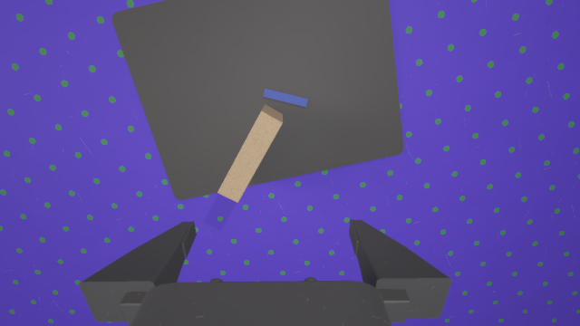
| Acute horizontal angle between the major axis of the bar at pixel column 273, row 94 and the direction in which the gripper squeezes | 14° |
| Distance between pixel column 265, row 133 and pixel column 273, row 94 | 9.3 cm |
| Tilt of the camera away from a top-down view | 17° |
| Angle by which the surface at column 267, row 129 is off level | 0° |
